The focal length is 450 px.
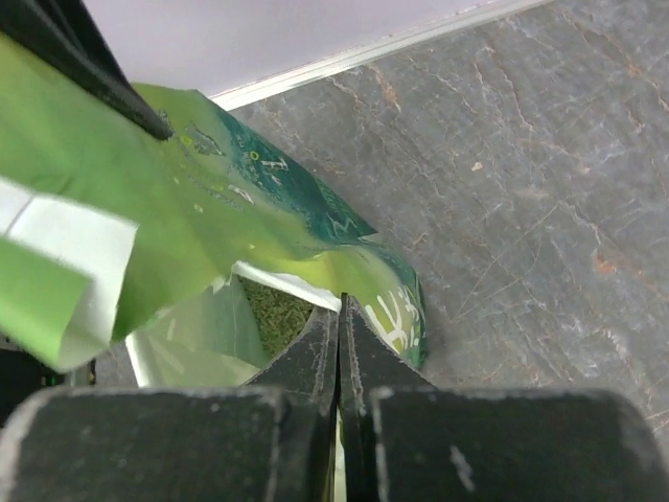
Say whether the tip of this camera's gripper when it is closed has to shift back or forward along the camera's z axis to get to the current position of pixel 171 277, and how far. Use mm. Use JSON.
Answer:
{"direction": "back", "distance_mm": 33}

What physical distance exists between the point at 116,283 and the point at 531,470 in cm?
8.7

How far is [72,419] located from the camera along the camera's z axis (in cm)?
3.3

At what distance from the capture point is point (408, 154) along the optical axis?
0.406m

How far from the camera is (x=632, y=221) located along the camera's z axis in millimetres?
337

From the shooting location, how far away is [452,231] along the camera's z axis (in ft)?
1.216

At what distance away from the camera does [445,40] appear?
1.439ft

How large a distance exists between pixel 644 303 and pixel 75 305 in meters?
0.356

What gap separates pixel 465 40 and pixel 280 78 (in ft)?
0.634

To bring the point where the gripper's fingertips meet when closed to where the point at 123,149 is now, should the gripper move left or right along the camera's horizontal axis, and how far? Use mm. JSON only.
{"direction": "left", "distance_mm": 66}

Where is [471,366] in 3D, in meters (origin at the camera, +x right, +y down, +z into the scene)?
(0.102, 0.086, 0.331)

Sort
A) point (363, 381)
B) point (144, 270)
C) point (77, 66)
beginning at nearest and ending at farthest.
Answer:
1. point (363, 381)
2. point (144, 270)
3. point (77, 66)

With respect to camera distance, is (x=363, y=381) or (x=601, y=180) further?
(x=601, y=180)

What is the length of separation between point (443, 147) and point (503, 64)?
0.335ft

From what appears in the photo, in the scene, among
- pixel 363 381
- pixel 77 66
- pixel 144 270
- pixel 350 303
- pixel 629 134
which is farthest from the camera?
pixel 629 134

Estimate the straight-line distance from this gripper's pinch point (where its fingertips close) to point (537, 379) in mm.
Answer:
233

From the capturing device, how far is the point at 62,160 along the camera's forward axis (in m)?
0.118

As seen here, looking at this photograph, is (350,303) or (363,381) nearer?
(363,381)

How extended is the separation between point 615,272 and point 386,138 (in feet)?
0.721

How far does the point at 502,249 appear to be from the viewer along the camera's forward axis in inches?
13.97

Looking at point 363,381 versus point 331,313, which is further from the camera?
point 331,313

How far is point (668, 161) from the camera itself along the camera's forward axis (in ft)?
1.130

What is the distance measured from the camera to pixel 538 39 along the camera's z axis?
1.353ft

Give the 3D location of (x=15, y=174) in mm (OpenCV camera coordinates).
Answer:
(-76, -18, 109)

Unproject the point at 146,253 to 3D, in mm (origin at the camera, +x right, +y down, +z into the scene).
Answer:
(-47, 1, 115)

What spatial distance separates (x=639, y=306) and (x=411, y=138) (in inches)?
8.93

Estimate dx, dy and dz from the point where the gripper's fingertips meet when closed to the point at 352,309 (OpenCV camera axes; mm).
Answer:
(4, -1, -21)
